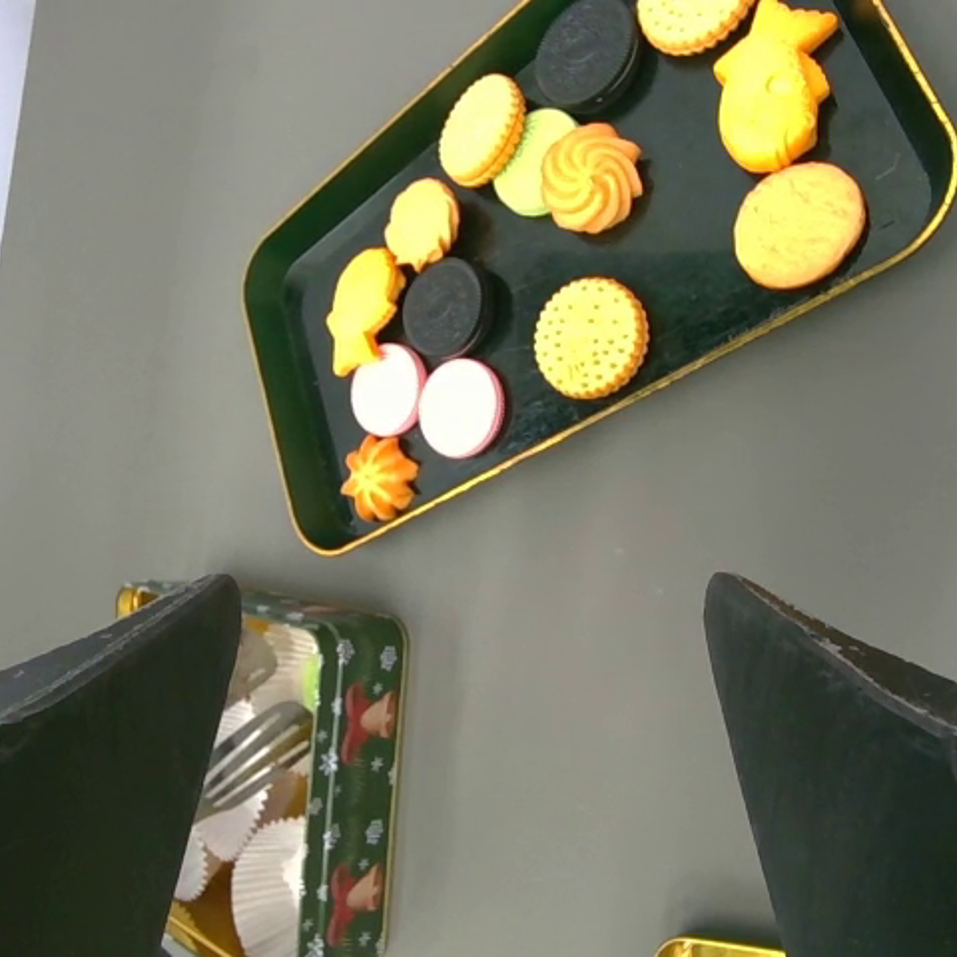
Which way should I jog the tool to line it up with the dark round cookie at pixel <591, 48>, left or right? right
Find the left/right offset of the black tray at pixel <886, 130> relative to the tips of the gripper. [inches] 5.4 inches to the right
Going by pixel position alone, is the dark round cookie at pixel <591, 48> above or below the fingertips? above
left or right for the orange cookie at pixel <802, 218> right
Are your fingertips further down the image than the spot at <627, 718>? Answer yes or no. no
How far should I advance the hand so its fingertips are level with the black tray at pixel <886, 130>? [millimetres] roughly 176 millimetres
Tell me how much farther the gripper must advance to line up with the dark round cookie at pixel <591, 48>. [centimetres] roughly 25.5 centimetres
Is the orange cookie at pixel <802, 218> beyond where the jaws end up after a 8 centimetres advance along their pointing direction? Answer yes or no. yes
